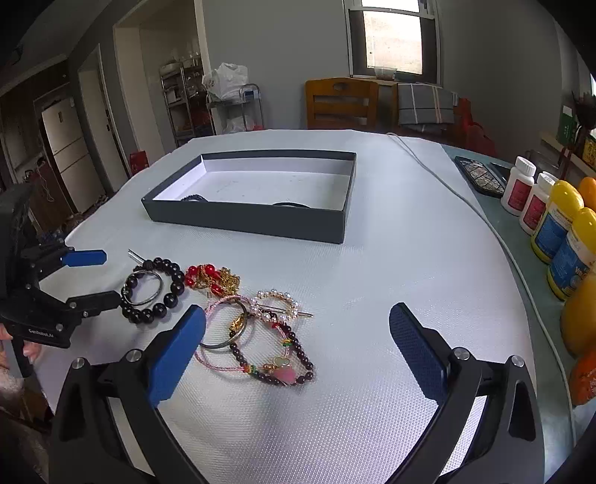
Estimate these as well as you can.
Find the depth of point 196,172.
39.9 cm from the camera.

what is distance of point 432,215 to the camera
I'd say 26.1 cm.

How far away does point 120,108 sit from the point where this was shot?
Approximately 152.8 cm.

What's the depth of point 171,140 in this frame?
Estimated at 222.3 cm.

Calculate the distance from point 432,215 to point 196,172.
Close to 40.7 cm.

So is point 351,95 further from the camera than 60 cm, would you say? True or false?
True.

